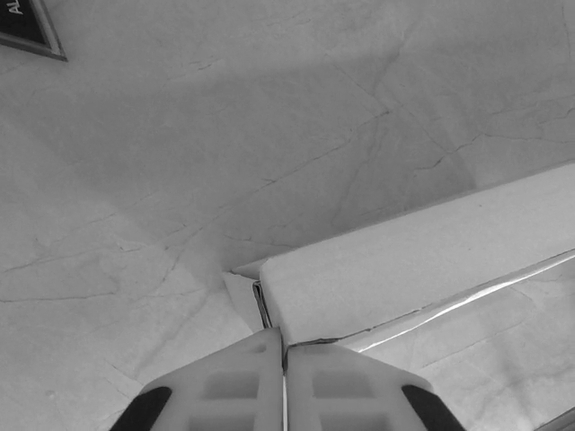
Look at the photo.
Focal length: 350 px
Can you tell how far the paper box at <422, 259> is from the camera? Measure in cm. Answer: 11.1 centimetres.
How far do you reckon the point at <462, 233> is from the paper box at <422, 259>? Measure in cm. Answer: 2.1 centimetres.
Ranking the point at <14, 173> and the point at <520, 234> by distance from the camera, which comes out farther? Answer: The point at <14, 173>.
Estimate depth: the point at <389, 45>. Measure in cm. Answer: 24.5 centimetres.
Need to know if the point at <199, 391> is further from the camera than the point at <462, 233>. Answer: No.
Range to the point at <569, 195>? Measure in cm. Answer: 13.5 centimetres.
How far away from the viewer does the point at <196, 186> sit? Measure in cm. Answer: 21.2 centimetres.
